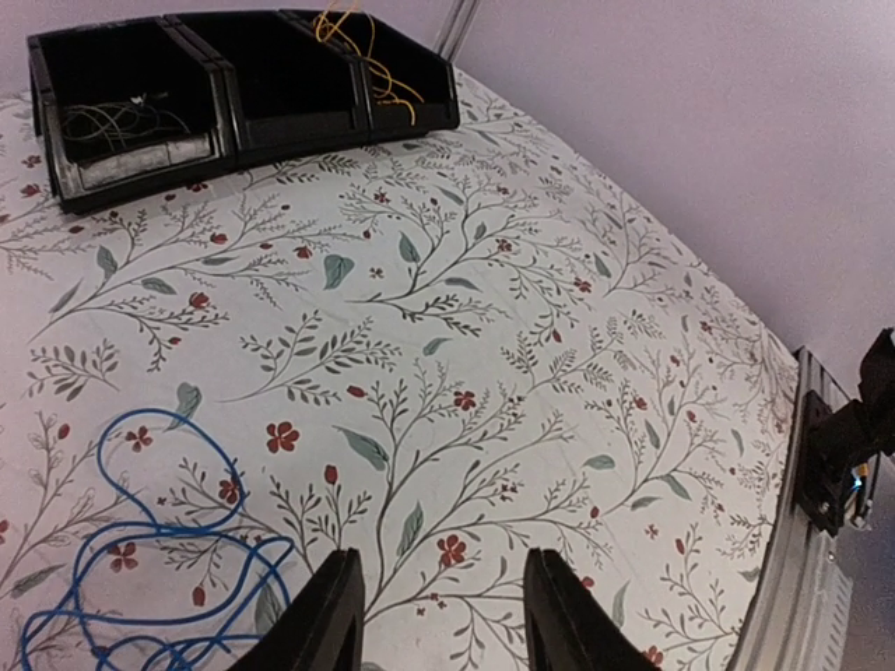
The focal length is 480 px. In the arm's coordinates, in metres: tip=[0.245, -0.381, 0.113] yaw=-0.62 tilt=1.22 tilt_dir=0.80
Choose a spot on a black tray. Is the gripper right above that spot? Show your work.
Black tray: at (122, 62)
Going straight down, the gripper lands at: (342, 621)
Offset right in the image: about -0.265 m
Offset up in the image: about 0.338 m
Image right, in the arm's axes = (cos(yaw), sin(yaw)) = (cos(-0.62), sin(-0.62)) = (0.814, -0.581)
Image up, in the arm's axes = (-sin(yaw), cos(yaw)) = (0.581, 0.814)
Move = offset right * image right + offset up * image up = -0.265 * (0.814, -0.581) + 0.338 * (0.581, 0.814) = (-0.019, 0.429) m
New position = tip + move = (0.245, -0.381) + (-0.019, 0.429) = (0.226, 0.048) m
Length of the move = sqrt((-0.019)^2 + 0.429^2) = 0.429 m
Lined up (within 0.02 m)? 0.429 >= 0.02, so no
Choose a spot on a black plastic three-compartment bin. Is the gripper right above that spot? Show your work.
Black plastic three-compartment bin: at (206, 97)
Going straight down, the gripper lands at: (342, 621)
Offset right in the image: about -0.153 m
Offset up in the image: about 0.271 m
Image right, in the arm's axes = (cos(yaw), sin(yaw)) = (cos(-0.62), sin(-0.62)) = (0.814, -0.581)
Image up, in the arm's axes = (-sin(yaw), cos(yaw)) = (0.581, 0.814)
Move = offset right * image right + offset up * image up = -0.153 * (0.814, -0.581) + 0.271 * (0.581, 0.814) = (0.033, 0.309) m
New position = tip + move = (0.245, -0.381) + (0.033, 0.309) = (0.278, -0.072) m
Length of the move = sqrt(0.033^2 + 0.309^2) = 0.311 m
Lined up (within 0.02 m)? 0.311 >= 0.02, so no
